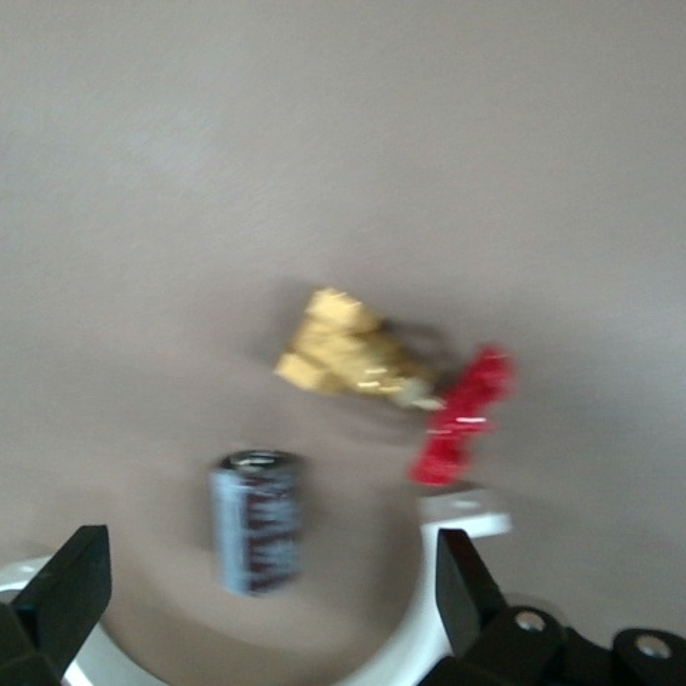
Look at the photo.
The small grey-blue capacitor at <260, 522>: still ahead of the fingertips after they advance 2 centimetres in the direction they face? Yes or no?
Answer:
Yes.
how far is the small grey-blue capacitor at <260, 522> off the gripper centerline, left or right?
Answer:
0.7 centimetres to the left.
